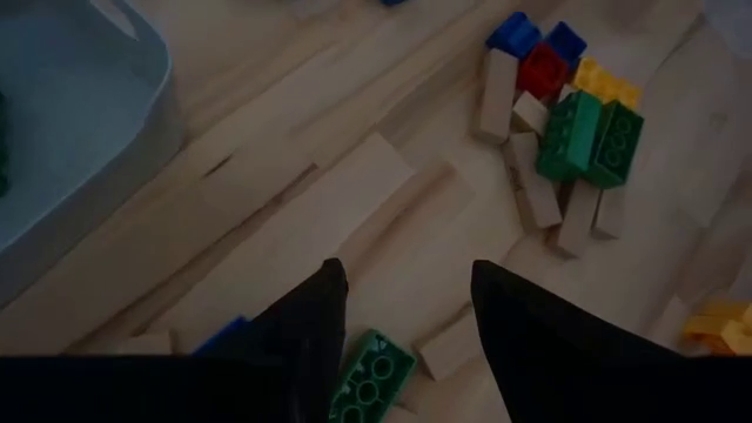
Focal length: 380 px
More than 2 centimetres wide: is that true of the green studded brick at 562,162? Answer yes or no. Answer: yes
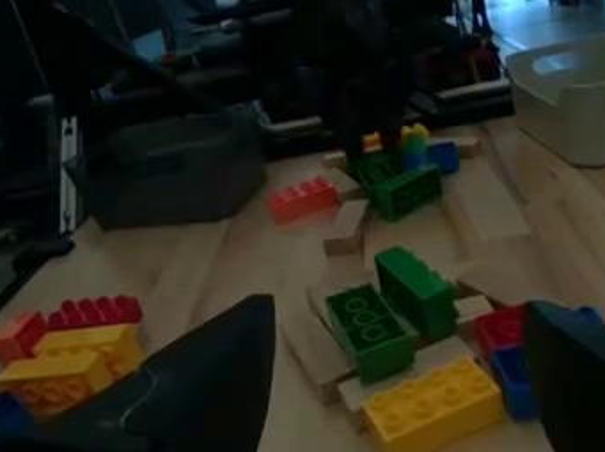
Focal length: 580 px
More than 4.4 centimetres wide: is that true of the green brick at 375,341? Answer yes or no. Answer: no
